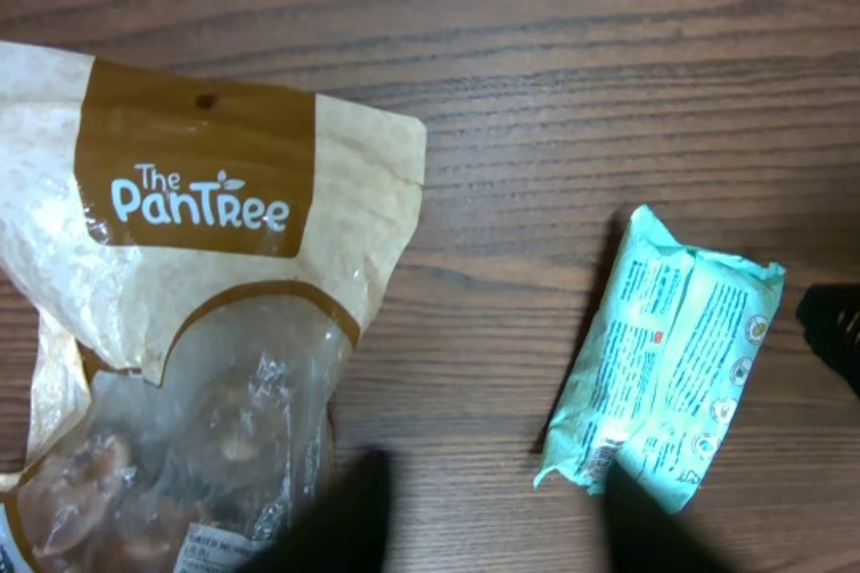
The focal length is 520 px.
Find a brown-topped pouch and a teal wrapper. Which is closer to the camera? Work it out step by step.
Brown-topped pouch: at (201, 201), depth ≈ 16.3 cm
Teal wrapper: at (679, 327), depth ≈ 21.8 cm
Depths: 16.3 < 21.8
Closer to the camera: brown-topped pouch
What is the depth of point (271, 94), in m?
0.189
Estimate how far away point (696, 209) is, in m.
0.239
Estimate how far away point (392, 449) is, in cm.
22.9
